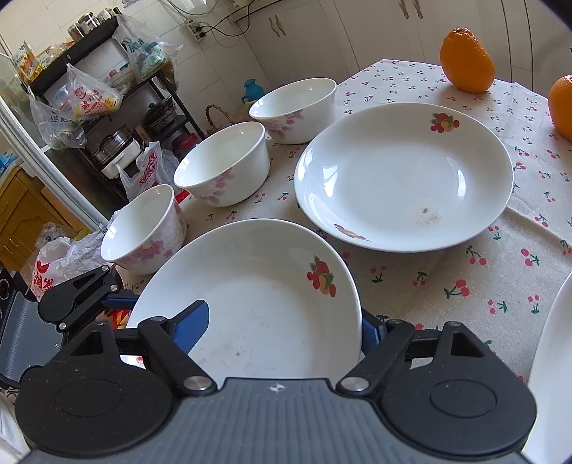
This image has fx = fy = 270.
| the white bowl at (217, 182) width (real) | 8.6 centimeters. |
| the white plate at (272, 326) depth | 17.0 centimeters. |
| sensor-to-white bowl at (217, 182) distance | 23.2 centimeters. |
